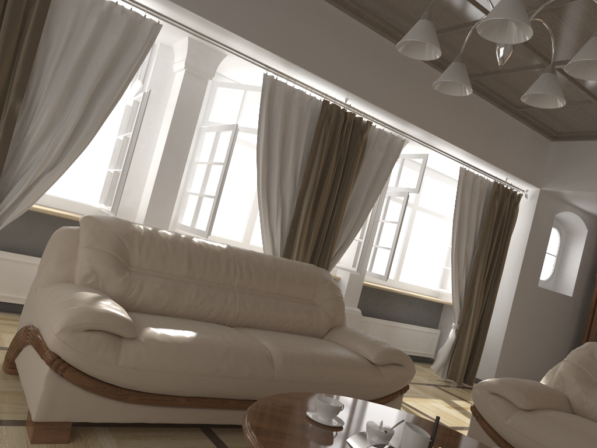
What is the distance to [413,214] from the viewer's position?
6.16m

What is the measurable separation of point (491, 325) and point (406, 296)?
0.99 meters

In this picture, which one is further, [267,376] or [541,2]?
[541,2]

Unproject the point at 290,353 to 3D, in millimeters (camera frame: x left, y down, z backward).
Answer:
(44, 673, -2694)

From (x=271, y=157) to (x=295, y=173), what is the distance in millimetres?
242

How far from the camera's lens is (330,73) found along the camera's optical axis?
4.03m

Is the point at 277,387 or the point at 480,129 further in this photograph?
the point at 480,129

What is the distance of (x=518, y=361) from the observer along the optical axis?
5.94 meters

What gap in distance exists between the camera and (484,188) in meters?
5.53

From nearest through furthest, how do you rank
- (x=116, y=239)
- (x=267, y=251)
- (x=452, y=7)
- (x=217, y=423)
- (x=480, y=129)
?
(x=217, y=423)
(x=116, y=239)
(x=452, y=7)
(x=267, y=251)
(x=480, y=129)

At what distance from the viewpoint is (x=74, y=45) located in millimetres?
3175

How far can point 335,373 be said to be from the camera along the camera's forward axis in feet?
9.20

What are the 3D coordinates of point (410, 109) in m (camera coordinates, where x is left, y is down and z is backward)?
(-0.98, -1.00, -4.55)

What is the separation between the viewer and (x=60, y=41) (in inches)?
123

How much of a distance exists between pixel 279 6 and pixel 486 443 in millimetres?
3167

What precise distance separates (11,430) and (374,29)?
12.0ft

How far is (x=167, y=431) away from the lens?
2445 millimetres

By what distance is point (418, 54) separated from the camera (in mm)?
1962

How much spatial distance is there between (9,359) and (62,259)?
1.89ft

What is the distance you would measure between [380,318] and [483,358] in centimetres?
125

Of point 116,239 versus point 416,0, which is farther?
point 416,0

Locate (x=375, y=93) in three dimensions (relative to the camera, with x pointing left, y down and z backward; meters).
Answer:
(-0.64, -1.09, -4.31)

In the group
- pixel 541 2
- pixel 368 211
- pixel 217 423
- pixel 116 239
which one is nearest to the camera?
pixel 217 423
